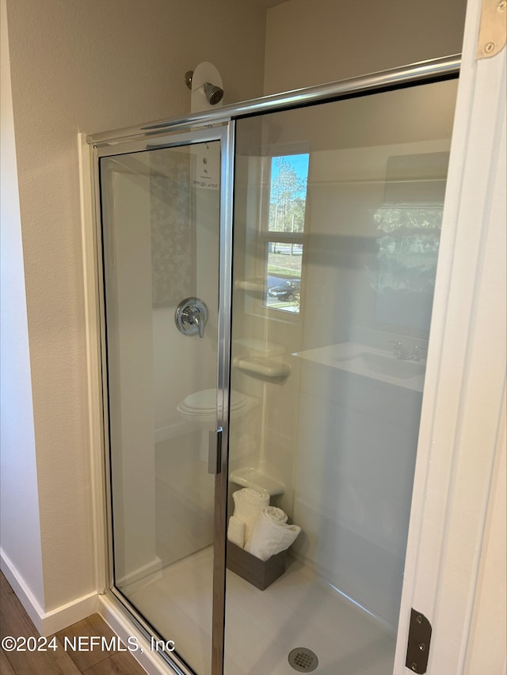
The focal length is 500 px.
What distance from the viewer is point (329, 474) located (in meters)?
2.17

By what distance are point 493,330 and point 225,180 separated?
38.1 inches

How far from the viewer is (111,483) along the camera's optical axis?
6.63ft

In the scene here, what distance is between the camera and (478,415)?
23.9 inches

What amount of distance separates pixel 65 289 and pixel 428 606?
150 cm

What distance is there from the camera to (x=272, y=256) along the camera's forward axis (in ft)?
7.19

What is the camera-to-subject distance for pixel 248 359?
2.17 metres

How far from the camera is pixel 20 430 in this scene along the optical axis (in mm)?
1889

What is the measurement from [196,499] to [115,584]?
1.59ft

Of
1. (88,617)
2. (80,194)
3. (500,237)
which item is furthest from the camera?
(88,617)

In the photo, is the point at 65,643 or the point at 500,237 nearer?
the point at 500,237

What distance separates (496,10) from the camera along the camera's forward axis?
0.56 meters

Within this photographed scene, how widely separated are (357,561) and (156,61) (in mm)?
2133

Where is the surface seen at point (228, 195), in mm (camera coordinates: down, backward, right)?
(-399, -1391, -70)

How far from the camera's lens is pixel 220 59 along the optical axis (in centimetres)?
206

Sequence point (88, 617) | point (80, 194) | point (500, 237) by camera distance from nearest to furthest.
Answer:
point (500, 237) < point (80, 194) < point (88, 617)

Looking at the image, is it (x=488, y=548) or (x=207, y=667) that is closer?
(x=488, y=548)

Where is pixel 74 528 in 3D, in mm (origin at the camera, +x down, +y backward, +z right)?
(750, -1951, -702)

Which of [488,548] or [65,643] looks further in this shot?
[65,643]

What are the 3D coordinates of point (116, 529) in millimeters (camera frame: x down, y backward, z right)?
(806, -2088, -574)

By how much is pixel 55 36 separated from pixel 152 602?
2110 mm

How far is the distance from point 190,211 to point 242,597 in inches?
62.8

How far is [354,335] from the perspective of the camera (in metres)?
1.98
